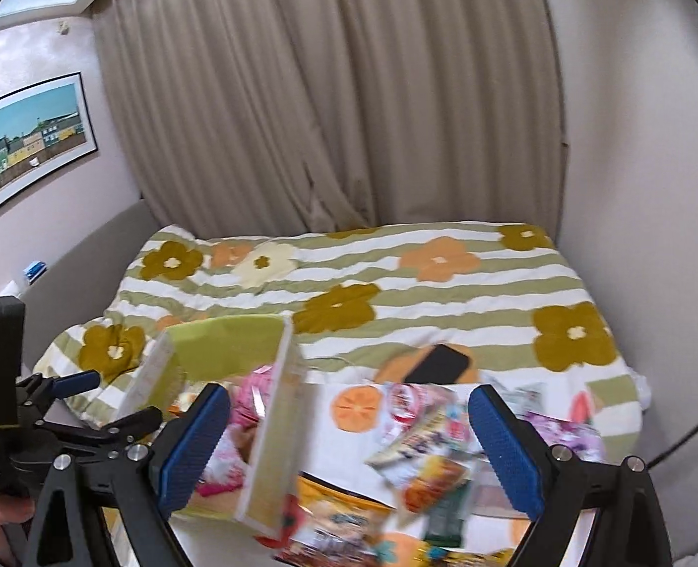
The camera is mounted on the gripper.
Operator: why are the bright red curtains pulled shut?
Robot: the curtains aren't bright red, they're a greyish brown, and the photo doesn't show why they're closed.
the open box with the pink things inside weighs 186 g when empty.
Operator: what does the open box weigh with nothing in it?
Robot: it weighs 186 g when empty.
Operator: Would the box seen at (272, 427) be farther from the viewpoint than the spot at (163, 206)? Yes or no?
Robot: no
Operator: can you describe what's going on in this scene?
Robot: it's a bedroom with a bed in front of long drapes and a framed picture on the left wall. a bunch of colourful packets are spread out in front, next to an open box with more stuff inside. two black gripper arms with blue pads reach in from the bottom.
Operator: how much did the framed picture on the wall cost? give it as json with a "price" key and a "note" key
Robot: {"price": null, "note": "can't tell the price from a photo"}
